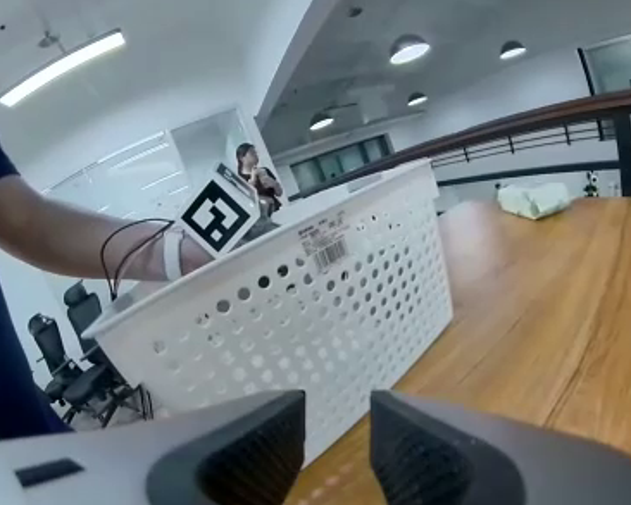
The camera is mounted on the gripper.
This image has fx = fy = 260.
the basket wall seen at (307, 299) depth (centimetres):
19.0
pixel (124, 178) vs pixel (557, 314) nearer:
pixel (557, 314)
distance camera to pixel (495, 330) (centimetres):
26.6
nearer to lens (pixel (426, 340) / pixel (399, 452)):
pixel (399, 452)
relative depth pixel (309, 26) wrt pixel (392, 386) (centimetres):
133.3
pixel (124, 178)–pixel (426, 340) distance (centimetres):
353.7
